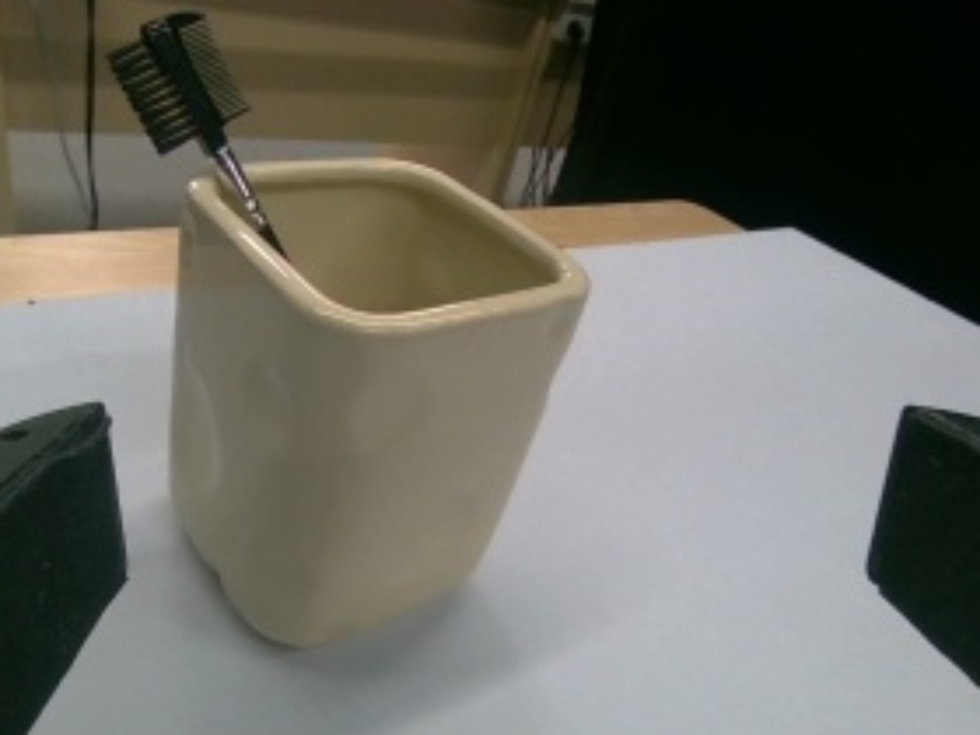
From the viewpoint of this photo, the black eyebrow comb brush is 16.5cm away.
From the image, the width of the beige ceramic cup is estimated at 9.3cm.
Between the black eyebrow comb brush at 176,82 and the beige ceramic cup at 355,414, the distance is 8.4cm.
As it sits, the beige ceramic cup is 11.0cm tall.
